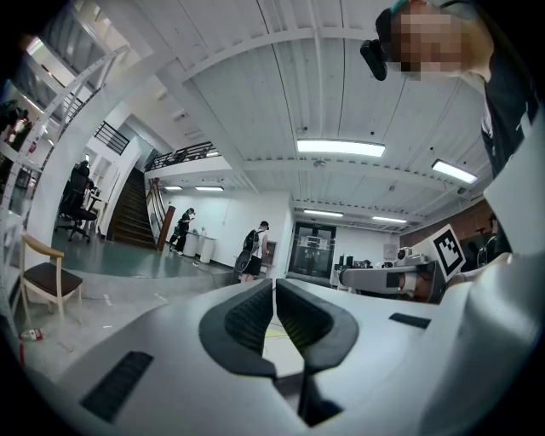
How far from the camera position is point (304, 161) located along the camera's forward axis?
2429 millimetres

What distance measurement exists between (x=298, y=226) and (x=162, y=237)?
4.882 m

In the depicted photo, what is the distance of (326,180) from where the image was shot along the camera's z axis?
114.80 inches

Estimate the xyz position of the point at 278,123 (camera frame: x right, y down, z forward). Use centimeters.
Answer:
(7.6, -146.9, 175.9)

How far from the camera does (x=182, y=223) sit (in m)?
3.563

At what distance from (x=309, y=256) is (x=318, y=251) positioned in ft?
1.435

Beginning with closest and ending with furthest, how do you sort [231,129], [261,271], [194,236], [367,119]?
[367,119] < [231,129] < [261,271] < [194,236]

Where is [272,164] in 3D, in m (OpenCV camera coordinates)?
(-0.005, -1.114, 2.605)

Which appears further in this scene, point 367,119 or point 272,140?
point 272,140

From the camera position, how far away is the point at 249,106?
1.520 metres

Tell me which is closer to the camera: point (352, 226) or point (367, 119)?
point (367, 119)

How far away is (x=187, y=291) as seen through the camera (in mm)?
1809

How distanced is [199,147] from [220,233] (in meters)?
3.149

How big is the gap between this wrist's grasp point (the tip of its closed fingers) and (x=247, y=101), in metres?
2.206

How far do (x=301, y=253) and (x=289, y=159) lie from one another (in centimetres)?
384.1

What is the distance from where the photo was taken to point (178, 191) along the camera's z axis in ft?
16.248

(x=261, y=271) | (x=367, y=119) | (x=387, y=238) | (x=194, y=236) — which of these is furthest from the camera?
(x=387, y=238)

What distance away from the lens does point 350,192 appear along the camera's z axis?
122.97 inches

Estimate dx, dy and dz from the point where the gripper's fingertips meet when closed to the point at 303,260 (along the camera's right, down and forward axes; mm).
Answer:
(1237, 1705, 4940)

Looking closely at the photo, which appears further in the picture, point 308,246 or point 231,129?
point 308,246

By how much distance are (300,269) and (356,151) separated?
4.658m

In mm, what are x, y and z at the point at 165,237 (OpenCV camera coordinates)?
(-2869, 530, 2833)

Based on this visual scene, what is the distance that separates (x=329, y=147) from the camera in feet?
5.011

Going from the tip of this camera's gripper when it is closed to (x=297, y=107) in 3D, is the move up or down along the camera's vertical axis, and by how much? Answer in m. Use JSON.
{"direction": "up", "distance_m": 1.564}

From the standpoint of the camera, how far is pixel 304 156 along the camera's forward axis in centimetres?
234.1

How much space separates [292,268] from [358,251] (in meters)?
2.787

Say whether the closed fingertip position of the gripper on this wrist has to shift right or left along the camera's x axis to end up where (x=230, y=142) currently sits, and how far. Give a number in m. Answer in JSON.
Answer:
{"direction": "left", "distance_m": 0.855}
